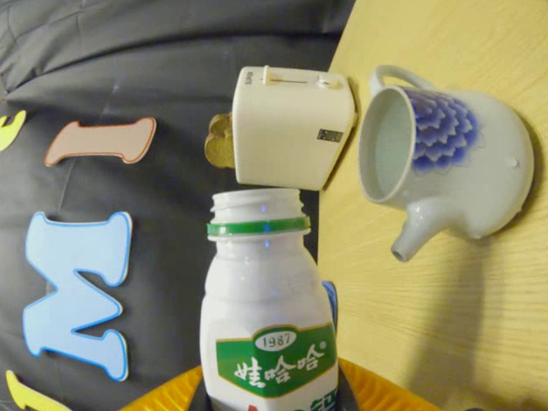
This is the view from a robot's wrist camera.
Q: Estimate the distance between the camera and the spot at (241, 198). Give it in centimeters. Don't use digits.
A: ten centimetres
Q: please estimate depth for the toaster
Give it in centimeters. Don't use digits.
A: thirty-eight centimetres
